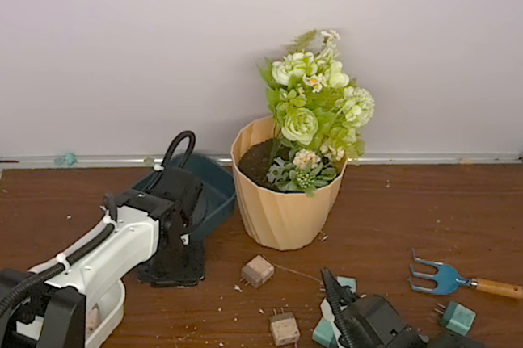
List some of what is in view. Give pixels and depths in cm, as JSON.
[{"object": "peach ribbed flower pot", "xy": [280, 219], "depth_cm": 99.1}, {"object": "artificial green flower plant", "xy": [321, 114], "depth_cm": 91.9}, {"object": "blue garden rake wooden handle", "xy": [449, 279], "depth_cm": 104.7}]
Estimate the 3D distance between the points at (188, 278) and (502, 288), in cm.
55.1
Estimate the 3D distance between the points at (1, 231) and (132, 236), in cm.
57.5
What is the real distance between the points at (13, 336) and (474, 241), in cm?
86.7
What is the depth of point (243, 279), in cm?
103.1
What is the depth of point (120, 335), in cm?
98.0
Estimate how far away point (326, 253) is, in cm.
109.7
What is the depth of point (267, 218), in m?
1.00
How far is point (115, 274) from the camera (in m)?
0.64
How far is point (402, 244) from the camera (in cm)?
109.6
